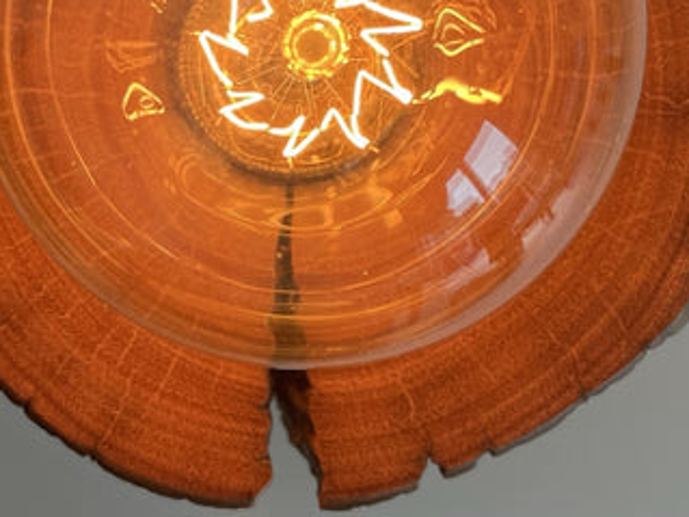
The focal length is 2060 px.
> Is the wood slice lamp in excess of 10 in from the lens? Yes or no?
yes
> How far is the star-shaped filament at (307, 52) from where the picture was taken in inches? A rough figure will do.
16
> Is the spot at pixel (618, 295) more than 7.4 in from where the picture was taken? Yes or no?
yes
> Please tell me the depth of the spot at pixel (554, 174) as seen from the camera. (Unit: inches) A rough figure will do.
15
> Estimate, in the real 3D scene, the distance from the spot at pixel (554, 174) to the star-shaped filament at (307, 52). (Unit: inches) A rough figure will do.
2
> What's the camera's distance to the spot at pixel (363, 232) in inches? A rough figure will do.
16
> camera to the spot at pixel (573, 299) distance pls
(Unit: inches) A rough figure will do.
16
